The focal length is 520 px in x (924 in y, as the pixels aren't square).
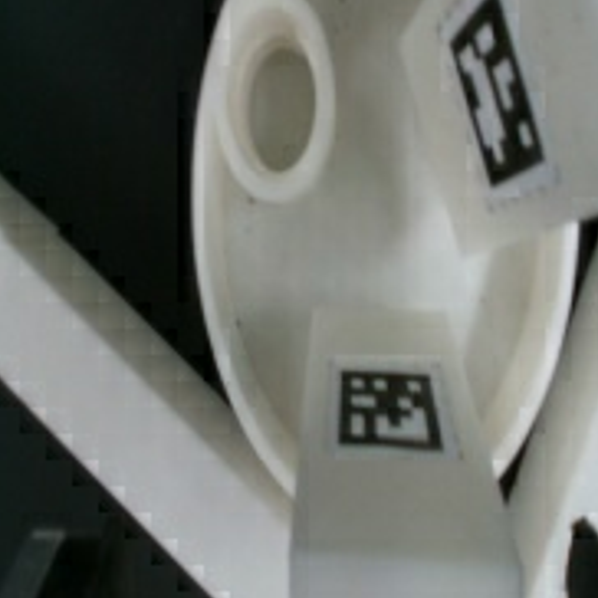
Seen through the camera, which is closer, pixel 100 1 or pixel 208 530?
pixel 208 530

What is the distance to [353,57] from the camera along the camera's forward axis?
0.156 m

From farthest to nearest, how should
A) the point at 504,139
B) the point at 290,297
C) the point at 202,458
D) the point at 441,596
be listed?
the point at 290,297
the point at 202,458
the point at 504,139
the point at 441,596

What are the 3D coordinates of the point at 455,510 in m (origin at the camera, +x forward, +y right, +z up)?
(0.092, 0.028, -0.021)

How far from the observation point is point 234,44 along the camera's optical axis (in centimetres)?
14.5

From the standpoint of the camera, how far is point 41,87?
0.556 feet

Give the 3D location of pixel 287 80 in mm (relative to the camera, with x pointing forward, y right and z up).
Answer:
(162, -4, 38)

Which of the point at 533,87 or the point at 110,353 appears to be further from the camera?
the point at 110,353

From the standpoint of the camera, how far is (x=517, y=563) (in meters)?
0.085

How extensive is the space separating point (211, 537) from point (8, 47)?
111 millimetres

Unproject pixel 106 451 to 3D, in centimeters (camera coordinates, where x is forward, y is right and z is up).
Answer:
(14.2, -5.2, -2.3)

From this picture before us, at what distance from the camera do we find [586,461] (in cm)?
13.1

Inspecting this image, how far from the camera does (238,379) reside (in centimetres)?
14.9

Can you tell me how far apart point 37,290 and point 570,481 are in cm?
14.3

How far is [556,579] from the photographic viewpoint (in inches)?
5.26

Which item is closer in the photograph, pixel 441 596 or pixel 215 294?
pixel 441 596

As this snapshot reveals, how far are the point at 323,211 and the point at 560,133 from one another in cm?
7.8

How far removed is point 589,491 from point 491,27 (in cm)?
7.5

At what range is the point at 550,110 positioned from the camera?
0.091 m

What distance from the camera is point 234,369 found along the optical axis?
0.150 m

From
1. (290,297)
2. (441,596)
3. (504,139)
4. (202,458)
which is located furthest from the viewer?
(290,297)

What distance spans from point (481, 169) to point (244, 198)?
0.241 ft

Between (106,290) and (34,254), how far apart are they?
0.075 feet
